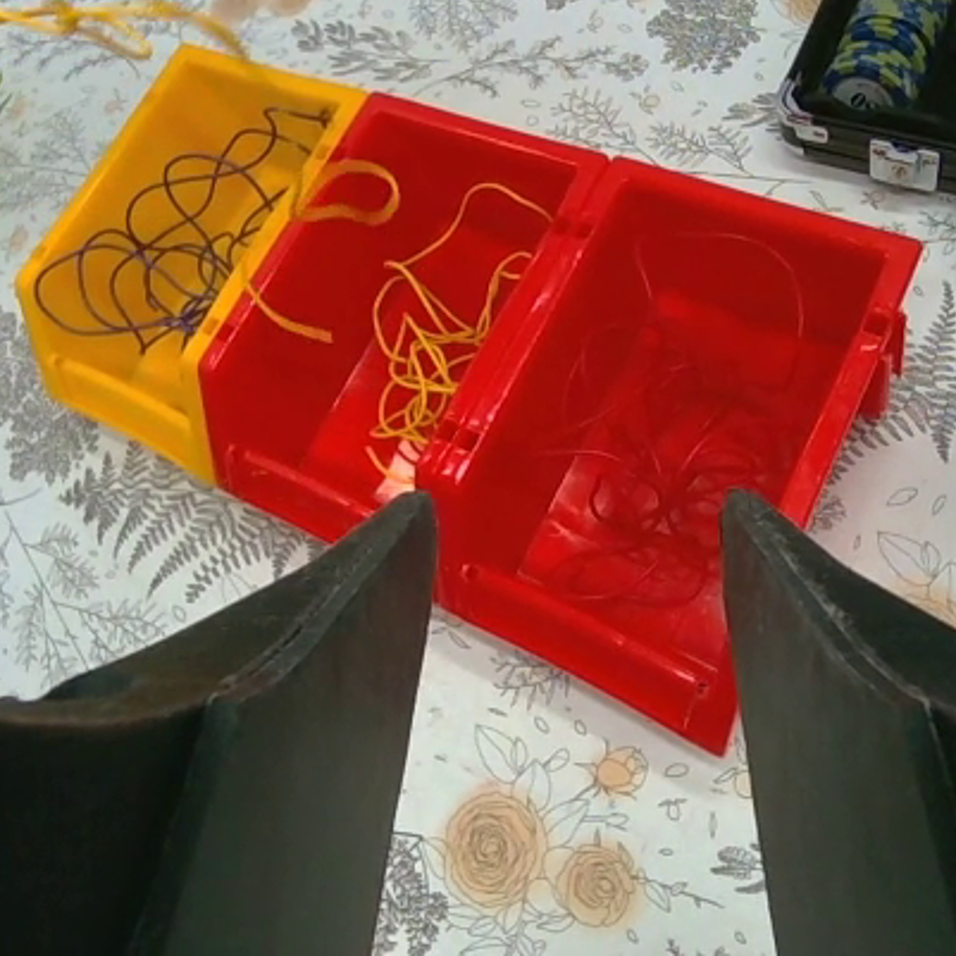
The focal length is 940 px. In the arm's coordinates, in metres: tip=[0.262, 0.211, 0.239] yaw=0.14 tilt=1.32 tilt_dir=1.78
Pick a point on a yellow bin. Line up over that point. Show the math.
Yellow bin: at (132, 382)
Where the gripper would land: (751, 694)
Offset right in the image ≈ -0.292 m
Offset up in the image ≈ 0.154 m
Image right, in the arm's axes = (cos(yaw), sin(yaw)) = (cos(0.14), sin(0.14)) = (0.990, 0.140)
Image up, in the arm's axes = (-sin(yaw), cos(yaw)) = (-0.140, 0.990)
Move = offset right × image right + offset up × image up = -0.292 × (0.990, 0.140) + 0.154 × (-0.140, 0.990) = (-0.311, 0.112) m
New position = tip + move = (0.262, 0.211) + (-0.311, 0.112) = (-0.049, 0.323) m
Distance to move = √((-0.311)² + 0.112²) = 0.331 m
Lined up before moving (within 0.02 m)? 0.331 ≥ 0.02, so no
